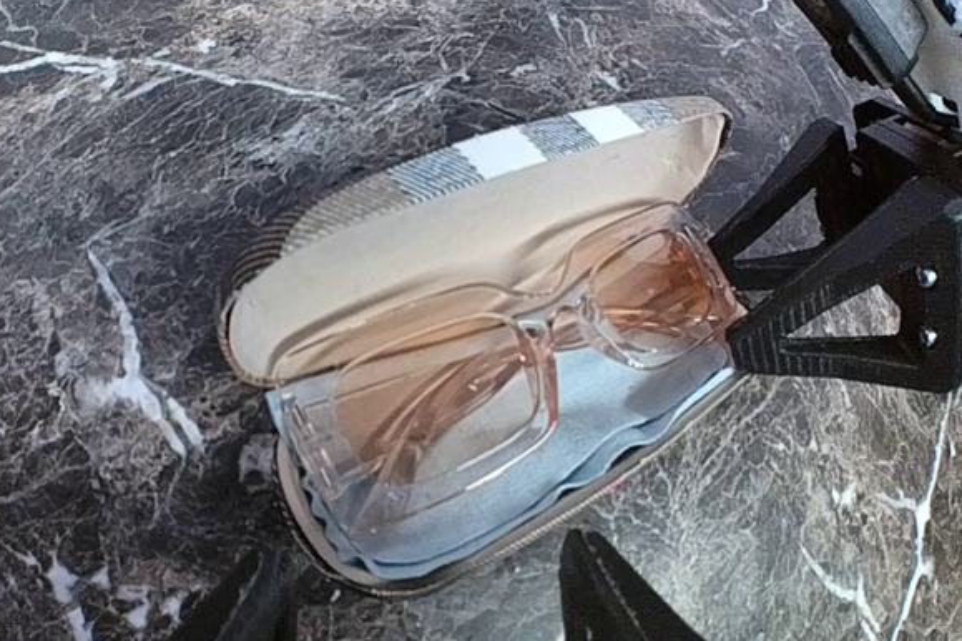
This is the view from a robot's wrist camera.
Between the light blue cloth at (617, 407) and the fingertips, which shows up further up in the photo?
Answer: the light blue cloth at (617, 407)
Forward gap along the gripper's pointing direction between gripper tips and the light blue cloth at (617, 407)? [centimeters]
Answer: 4.8 cm
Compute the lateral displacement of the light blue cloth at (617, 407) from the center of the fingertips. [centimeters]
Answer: right by 4.9 cm
